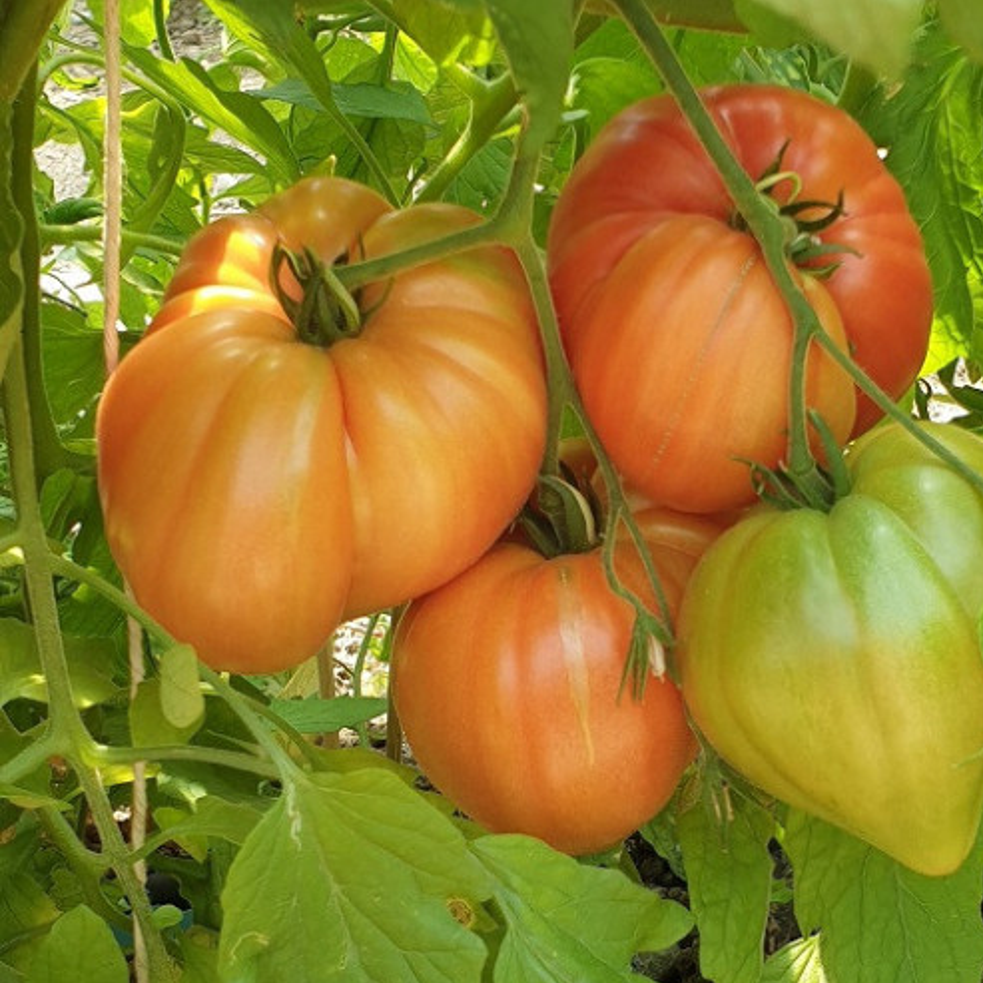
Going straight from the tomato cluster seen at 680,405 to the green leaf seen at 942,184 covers 13.2 centimeters.
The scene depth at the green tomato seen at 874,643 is 47.7 centimeters.
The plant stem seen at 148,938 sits 53.4 centimeters from the camera.
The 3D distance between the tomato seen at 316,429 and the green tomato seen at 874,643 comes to 11.7 centimeters.
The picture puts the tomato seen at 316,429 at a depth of 48.9 centimeters.
